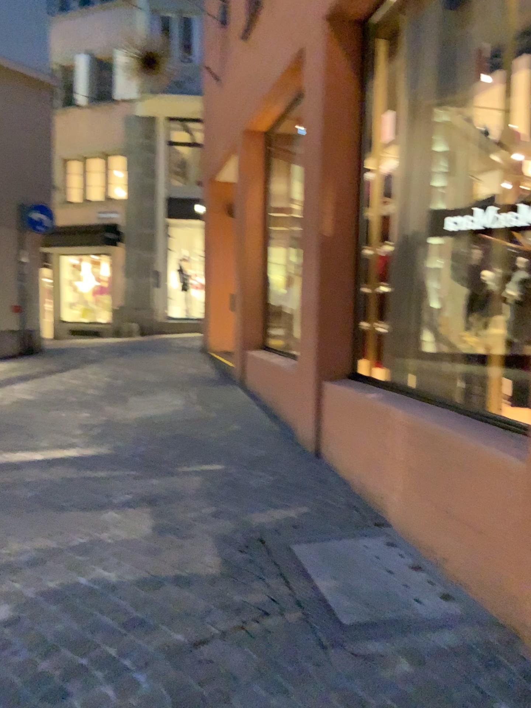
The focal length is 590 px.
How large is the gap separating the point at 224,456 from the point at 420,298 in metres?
1.84

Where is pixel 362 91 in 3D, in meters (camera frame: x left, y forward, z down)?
(-0.70, 4.23, -1.83)

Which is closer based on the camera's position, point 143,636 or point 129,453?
point 143,636

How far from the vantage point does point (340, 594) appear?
247 centimetres

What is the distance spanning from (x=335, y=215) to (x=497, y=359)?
1.61 meters

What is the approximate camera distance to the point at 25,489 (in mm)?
3863

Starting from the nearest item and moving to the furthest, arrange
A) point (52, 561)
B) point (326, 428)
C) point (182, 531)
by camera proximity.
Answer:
point (52, 561) < point (182, 531) < point (326, 428)

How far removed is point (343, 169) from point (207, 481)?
2.43 meters

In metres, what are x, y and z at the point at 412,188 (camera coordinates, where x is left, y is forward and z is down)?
(-0.98, 3.93, -1.05)

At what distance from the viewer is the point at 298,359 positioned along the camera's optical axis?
4719 millimetres

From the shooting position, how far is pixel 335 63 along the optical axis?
14.0ft

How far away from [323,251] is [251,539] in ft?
7.35

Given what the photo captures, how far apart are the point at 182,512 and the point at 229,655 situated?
1380 millimetres

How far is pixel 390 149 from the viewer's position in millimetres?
4340

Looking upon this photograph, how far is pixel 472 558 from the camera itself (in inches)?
96.3

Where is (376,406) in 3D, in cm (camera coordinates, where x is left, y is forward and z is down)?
(-65, 345, 35)

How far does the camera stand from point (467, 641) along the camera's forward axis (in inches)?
84.5

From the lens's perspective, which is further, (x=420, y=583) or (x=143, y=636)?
(x=420, y=583)

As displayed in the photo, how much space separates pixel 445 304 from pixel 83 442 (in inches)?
122

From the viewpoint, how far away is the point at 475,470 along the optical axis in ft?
8.09

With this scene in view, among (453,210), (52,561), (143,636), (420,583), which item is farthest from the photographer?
(453,210)

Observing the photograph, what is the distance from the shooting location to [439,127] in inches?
142

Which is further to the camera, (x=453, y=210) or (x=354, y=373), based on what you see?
(x=354, y=373)
